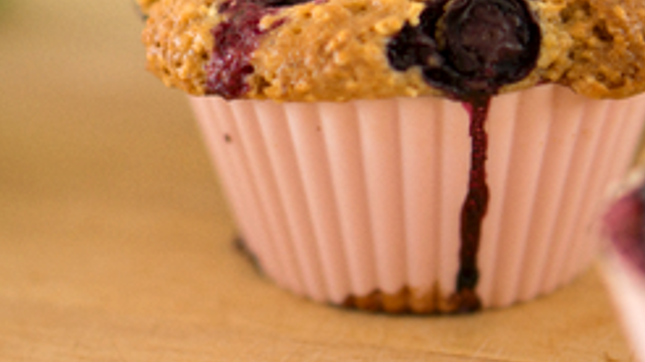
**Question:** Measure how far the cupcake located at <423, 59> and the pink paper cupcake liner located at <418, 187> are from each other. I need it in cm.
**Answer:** Approx. 2.3 centimetres

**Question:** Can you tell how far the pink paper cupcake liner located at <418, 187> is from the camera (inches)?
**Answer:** Approx. 11.6 inches

